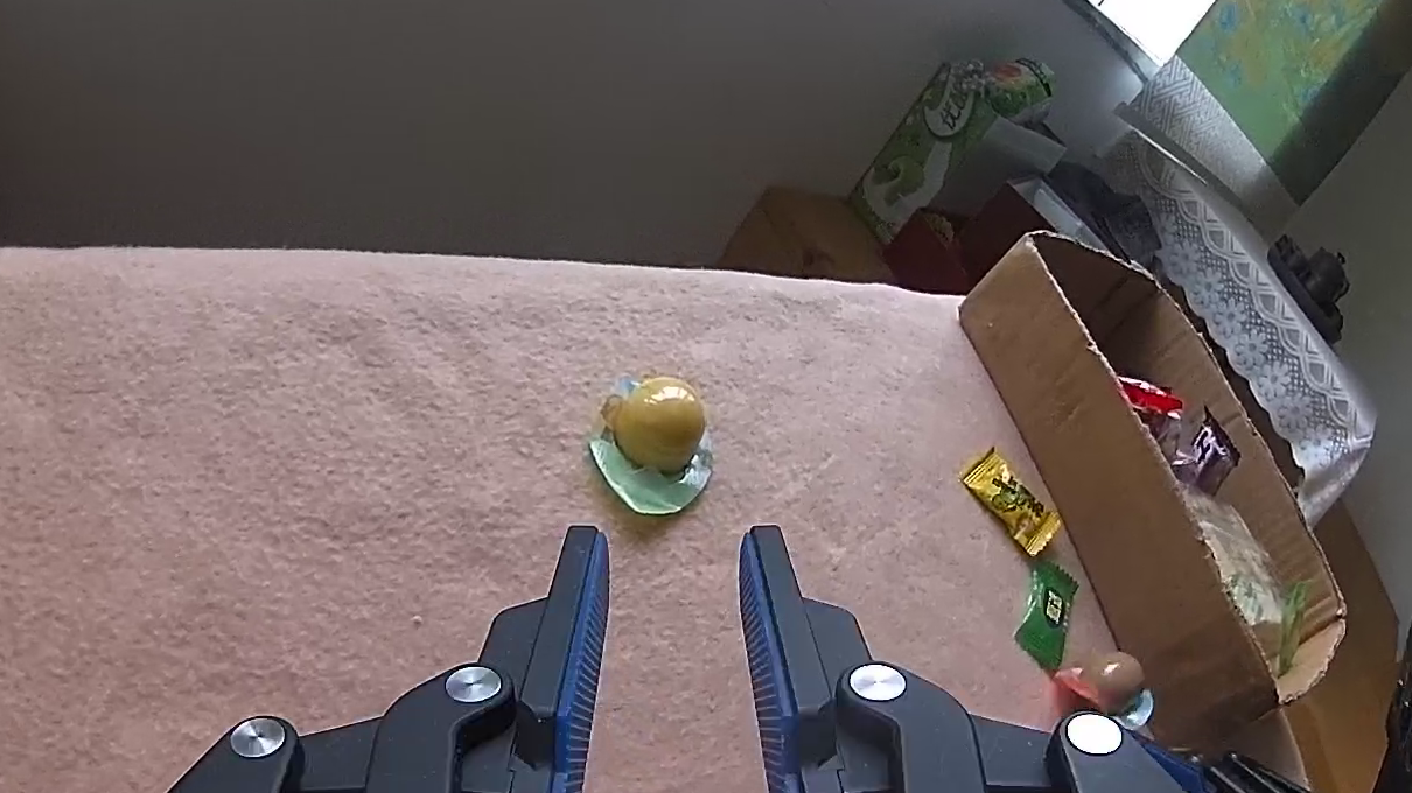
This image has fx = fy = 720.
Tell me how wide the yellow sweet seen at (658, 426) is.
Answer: Around 27 mm
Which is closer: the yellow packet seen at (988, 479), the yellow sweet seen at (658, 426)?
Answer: The yellow sweet
